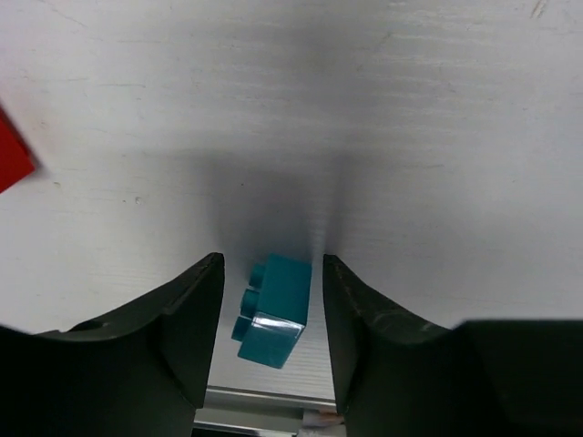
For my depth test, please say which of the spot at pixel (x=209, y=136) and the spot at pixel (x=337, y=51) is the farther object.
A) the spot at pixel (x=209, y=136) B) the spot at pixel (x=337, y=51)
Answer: A)
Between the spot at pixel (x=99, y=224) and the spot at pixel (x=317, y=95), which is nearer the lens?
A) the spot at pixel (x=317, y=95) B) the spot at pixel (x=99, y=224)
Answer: A)
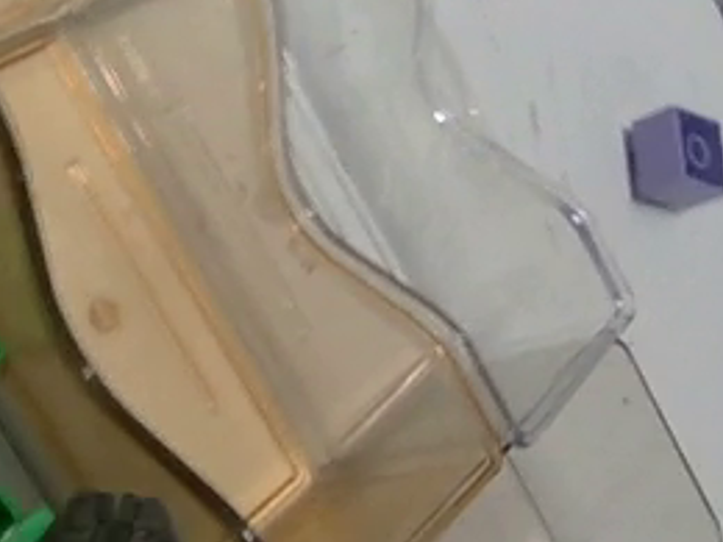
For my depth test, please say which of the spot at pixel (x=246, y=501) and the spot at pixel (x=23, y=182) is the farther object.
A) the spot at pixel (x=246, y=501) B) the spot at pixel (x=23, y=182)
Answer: A)
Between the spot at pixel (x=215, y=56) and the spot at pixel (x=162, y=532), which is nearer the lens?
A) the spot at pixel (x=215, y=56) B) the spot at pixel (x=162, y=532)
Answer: B)
